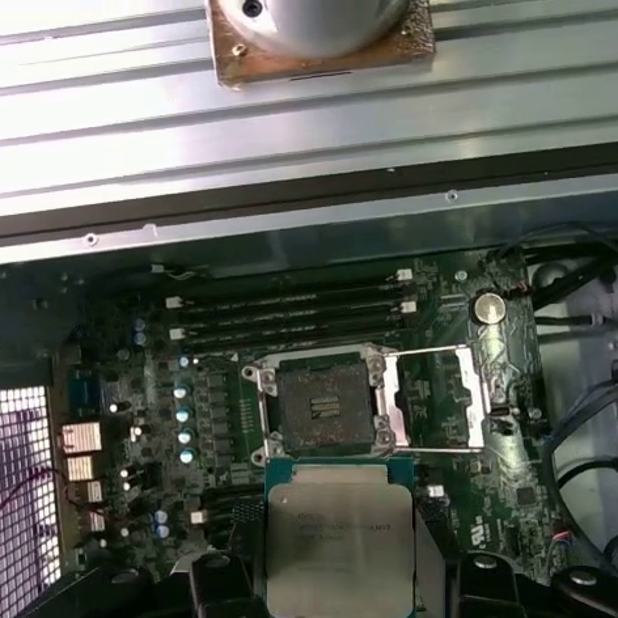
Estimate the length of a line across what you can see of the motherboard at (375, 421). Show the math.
Physical size ~ 30.3 cm
Edge pixels: (61, 434), (545, 414)
Size in the image = sqrt((545 - 61)**2 + (434 - 414)**2) = 484 px
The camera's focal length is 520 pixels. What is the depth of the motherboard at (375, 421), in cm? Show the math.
Distance from the camera = focal length * physical size / size in the image = 520 * 30.3 / 484 = 32.6 cm
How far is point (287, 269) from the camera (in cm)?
34.1
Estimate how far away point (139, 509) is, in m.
0.332
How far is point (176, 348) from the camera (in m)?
0.340
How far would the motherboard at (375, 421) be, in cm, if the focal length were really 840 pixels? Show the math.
Distance from the camera = focal length * physical size / size in the image = 840 * 30.3 / 484 = 52.6 cm
